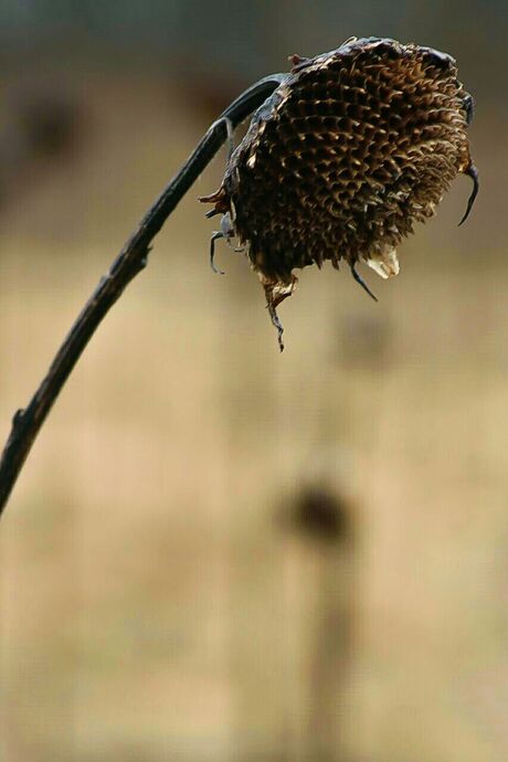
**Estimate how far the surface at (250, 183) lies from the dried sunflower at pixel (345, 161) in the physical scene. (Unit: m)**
0.049

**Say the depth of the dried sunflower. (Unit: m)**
0.931

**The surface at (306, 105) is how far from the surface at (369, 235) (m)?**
0.077

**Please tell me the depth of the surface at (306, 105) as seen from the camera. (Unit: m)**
0.926

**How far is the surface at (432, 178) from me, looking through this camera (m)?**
0.947

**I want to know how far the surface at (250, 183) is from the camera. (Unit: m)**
0.937

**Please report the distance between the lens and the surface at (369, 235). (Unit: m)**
0.953

